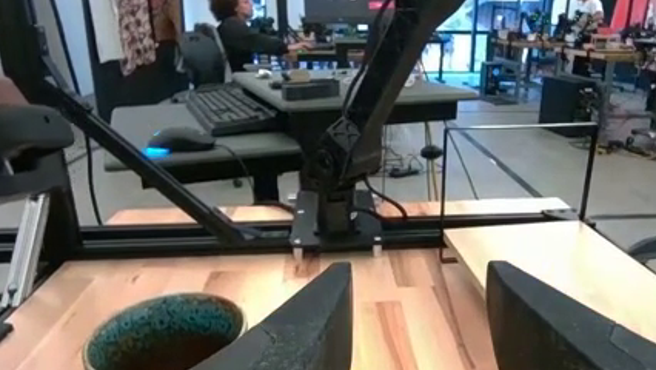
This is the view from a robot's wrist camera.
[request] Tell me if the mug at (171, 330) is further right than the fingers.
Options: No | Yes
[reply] No
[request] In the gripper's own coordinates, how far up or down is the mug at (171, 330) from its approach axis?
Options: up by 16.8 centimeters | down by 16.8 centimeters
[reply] down by 16.8 centimeters
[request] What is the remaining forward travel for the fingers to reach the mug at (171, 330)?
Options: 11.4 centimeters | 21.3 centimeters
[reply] 21.3 centimeters
